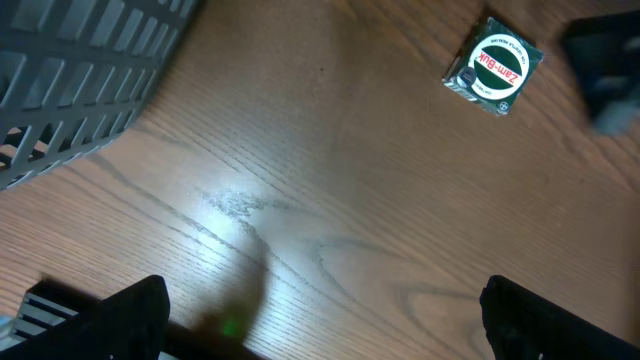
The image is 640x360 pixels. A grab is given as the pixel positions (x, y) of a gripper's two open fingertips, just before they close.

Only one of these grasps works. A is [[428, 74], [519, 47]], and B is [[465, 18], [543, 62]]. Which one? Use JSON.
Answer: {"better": "B", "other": "finger_hits_object"}

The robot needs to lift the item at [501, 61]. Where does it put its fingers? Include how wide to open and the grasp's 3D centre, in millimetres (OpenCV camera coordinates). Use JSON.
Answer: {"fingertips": [[475, 117], [479, 17]], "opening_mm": 90, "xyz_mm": [146, -105, 305]}

